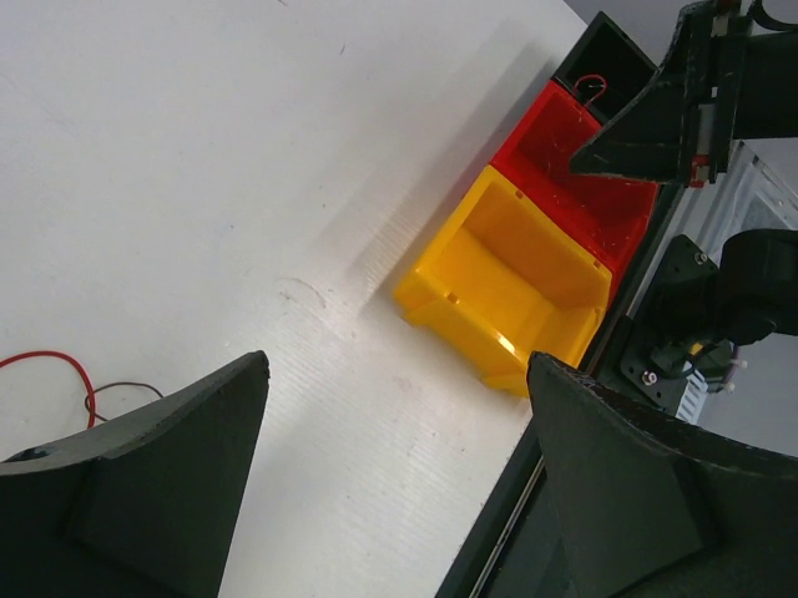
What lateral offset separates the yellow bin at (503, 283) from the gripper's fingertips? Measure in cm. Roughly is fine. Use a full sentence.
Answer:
To line the gripper up with the yellow bin at (503, 283), it needs to move 10 centimetres to the right.
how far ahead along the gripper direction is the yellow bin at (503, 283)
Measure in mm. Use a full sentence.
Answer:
Projected onto the approach axis, the distance from the fingertips to the yellow bin at (503, 283) comes to 225 millimetres.
